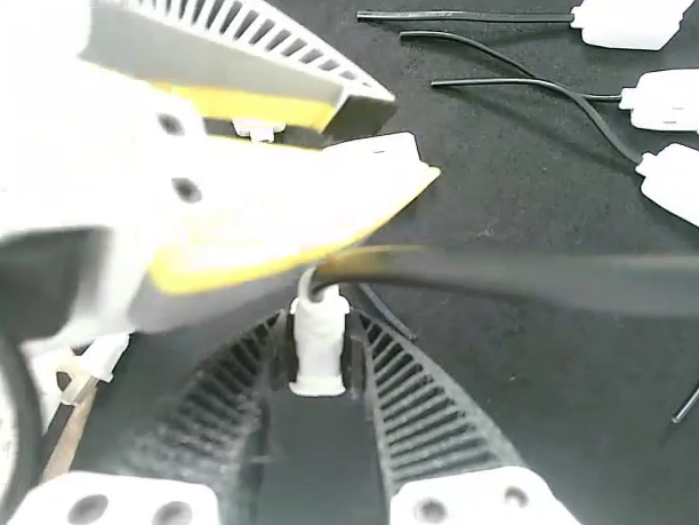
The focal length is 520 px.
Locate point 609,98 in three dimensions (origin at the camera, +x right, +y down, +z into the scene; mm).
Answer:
(147, -92, 294)

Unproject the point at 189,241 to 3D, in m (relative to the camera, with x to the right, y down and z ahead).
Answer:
(-0.023, -0.003, 0.074)

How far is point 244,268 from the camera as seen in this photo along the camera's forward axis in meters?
0.08

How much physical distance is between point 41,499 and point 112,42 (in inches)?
2.86

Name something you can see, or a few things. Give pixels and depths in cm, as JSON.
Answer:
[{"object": "small white plug", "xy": [318, 355], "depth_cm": 12.5}]

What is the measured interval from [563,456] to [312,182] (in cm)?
21.3

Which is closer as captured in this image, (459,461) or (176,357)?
(459,461)

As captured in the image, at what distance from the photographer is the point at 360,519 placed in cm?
23.4

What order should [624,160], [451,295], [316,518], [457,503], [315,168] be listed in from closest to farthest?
[457,503] → [315,168] → [316,518] → [451,295] → [624,160]

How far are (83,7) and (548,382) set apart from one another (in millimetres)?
242

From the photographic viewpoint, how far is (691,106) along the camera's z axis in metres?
0.27

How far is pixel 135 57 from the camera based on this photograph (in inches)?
3.63

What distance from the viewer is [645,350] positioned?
0.26 m

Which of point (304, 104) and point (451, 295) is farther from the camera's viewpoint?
point (451, 295)

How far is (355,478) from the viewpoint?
0.781ft

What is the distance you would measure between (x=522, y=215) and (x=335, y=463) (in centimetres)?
15.7

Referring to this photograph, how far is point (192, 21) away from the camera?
0.320 ft

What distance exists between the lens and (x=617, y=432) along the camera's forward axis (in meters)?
0.25
